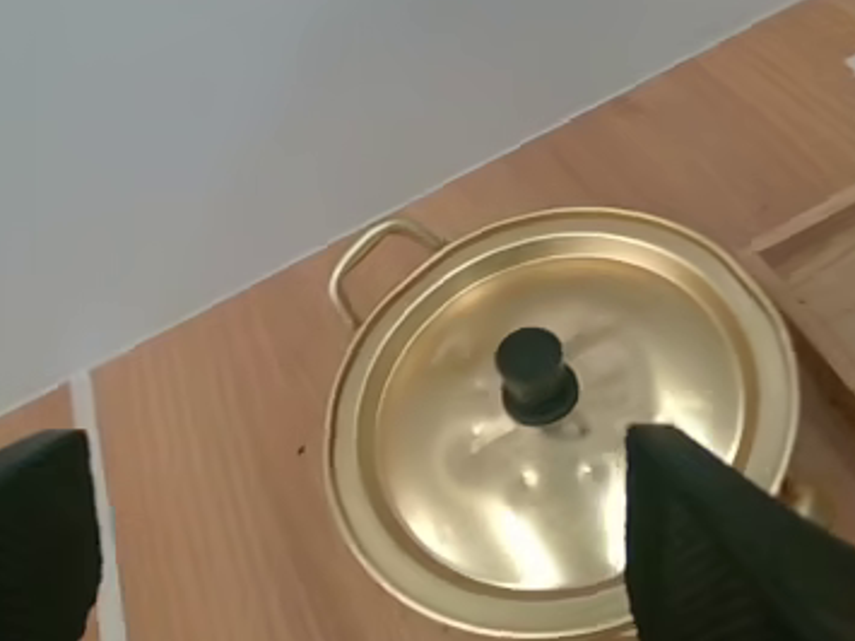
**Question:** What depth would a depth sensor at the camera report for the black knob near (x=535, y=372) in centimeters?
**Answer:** 31 cm.

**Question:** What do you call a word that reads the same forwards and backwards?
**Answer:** A palindrome

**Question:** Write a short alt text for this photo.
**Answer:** A covered cooking pot sits on a wooden surface, seen from above between two dark gripper fingers.

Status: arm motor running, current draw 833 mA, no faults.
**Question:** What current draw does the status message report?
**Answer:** The reported current draw is 833 mA.

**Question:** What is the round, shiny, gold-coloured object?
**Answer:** It is a pot with its lid on.

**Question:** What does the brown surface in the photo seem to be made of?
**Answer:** It seems to be made of wood, or something with a wood-grain finish.

